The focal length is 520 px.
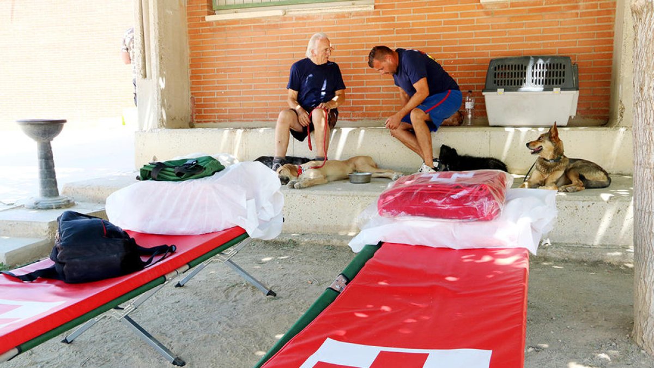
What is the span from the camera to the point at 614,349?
9.39 ft

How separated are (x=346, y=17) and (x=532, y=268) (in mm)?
4073

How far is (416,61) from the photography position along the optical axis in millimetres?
5270

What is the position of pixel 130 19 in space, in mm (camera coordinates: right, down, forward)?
(-5547, -4647, 14766)

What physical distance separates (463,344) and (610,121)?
501cm

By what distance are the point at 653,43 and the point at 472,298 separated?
1.63m

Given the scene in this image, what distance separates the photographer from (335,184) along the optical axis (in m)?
5.52

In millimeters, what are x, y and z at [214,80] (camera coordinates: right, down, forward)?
(-1597, -1462, 7422)

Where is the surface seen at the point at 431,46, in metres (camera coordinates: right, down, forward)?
(1.30, -1.72, 6.54)

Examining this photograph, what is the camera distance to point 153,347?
2.85 metres

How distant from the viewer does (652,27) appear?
8.78 ft

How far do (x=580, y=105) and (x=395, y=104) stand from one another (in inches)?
86.1

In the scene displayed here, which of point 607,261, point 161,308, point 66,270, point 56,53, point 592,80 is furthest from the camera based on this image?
point 56,53

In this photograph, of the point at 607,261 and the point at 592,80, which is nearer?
the point at 607,261

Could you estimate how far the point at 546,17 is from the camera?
6117mm

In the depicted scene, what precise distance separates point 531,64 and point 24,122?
529cm

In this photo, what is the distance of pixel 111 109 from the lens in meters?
15.2

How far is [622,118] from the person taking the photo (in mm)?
5570

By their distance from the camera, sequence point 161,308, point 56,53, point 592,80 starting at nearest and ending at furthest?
point 161,308, point 592,80, point 56,53

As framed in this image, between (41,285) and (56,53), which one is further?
(56,53)

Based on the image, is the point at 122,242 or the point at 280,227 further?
the point at 280,227

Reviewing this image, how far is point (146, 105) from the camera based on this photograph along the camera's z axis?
23.5 ft

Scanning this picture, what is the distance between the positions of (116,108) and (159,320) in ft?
43.2
